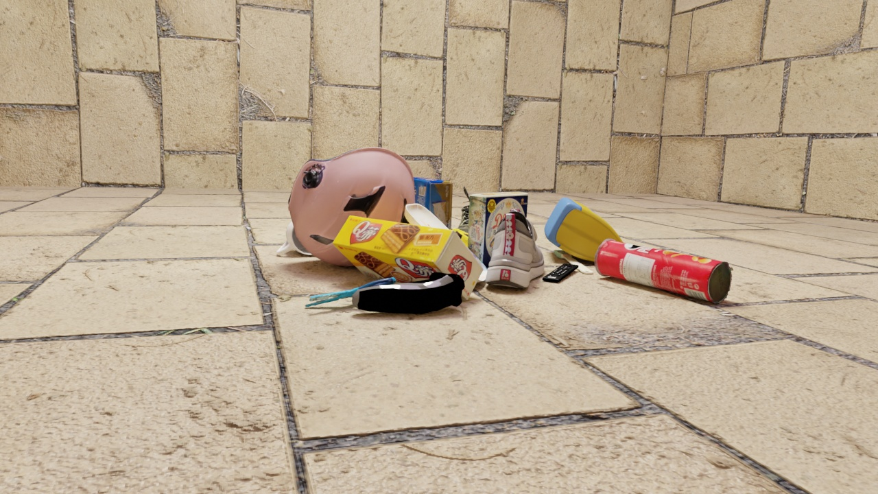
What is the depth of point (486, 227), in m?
1.235
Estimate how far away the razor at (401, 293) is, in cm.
88.2
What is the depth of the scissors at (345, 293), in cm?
89.6
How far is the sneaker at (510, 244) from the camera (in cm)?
114.2
